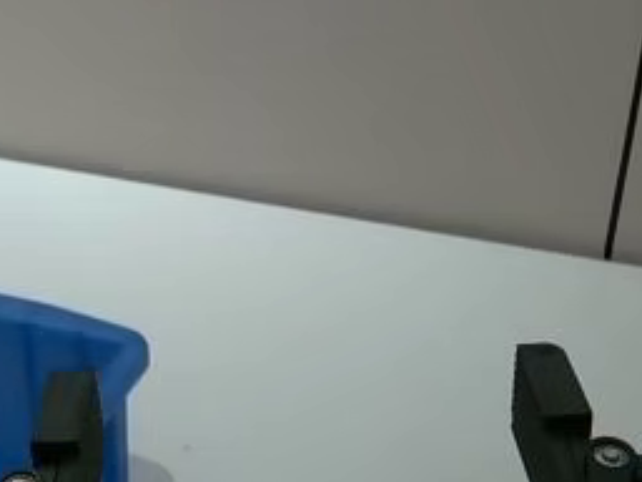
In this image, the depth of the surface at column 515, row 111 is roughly 55 cm.
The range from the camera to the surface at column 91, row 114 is 63 cm.
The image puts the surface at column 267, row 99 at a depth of 59 cm.
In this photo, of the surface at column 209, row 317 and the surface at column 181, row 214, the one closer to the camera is the surface at column 209, row 317.
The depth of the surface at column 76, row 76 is 62 cm.
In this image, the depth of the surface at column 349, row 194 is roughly 61 cm.
